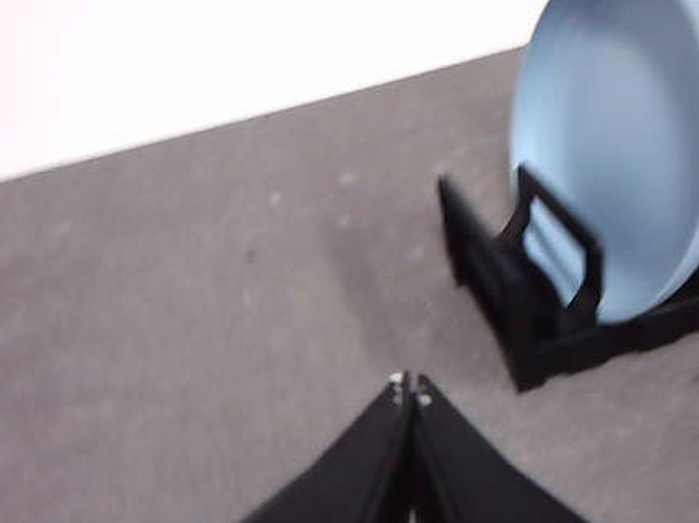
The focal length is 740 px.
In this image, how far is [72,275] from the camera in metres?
0.585

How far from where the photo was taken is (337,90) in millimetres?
783

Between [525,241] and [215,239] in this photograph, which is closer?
[525,241]

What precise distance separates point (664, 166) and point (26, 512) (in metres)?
0.372

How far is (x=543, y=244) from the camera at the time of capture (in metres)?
0.457

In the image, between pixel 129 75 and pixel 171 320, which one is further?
pixel 129 75

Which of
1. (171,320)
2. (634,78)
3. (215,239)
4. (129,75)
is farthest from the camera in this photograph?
(129,75)

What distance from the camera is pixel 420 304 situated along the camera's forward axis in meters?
0.468

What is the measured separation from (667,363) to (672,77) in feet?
0.490

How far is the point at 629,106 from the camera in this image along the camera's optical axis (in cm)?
39.4

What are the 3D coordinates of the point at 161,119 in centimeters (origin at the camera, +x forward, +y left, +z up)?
(76.1, 18.8, 14.4)

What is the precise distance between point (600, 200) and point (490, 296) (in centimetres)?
8.7

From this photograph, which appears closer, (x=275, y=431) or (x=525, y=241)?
(x=275, y=431)

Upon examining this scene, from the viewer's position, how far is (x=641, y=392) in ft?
1.222

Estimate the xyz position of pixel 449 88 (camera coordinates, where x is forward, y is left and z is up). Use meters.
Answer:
(0.728, -0.100, 0.173)

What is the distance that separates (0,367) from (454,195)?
1.040 feet

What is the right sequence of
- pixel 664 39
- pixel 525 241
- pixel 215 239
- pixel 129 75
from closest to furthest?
1. pixel 664 39
2. pixel 525 241
3. pixel 215 239
4. pixel 129 75

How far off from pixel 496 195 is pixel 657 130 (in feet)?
0.619

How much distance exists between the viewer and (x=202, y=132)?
762 mm

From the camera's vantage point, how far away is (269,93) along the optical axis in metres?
0.769

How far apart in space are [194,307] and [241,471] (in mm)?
158

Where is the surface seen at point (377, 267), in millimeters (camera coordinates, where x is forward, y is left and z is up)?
(511, -20, -4)

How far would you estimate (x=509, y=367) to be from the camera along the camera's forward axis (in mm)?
397
